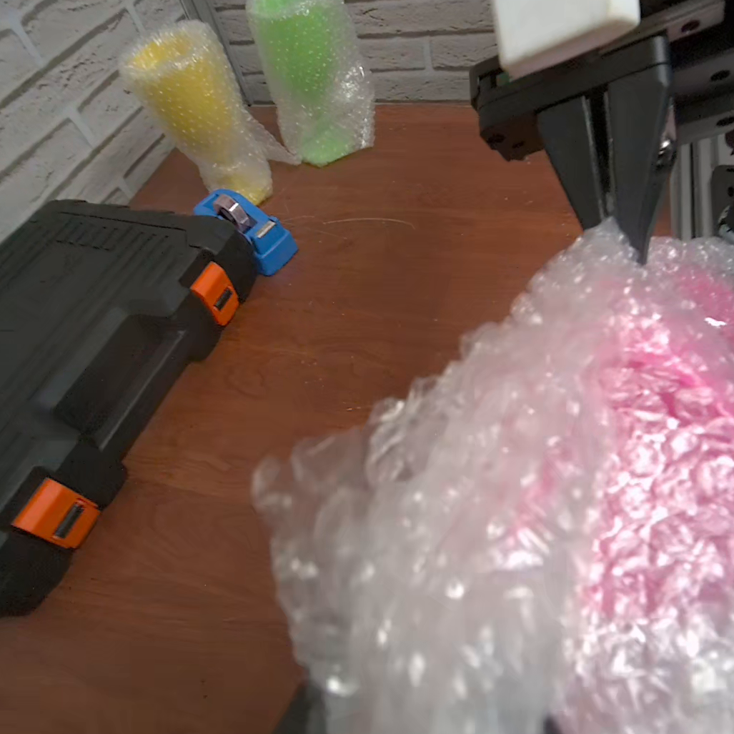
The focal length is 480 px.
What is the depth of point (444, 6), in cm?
66.3
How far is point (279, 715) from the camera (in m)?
0.308
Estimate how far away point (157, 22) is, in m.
0.696
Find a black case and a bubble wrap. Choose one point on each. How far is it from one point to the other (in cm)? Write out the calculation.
Black case: at (21, 386), depth ≈ 40.3 cm
Bubble wrap: at (297, 16), depth ≈ 54.3 cm
Offset in the image plane ≈ 43.3 cm
Depth offset = 54.3 - 40.3 = 14.0 cm
Straight-line distance = √(offset in the image plane² + depth offset²) = √(43.3² + 14.0²) = 45.5 cm
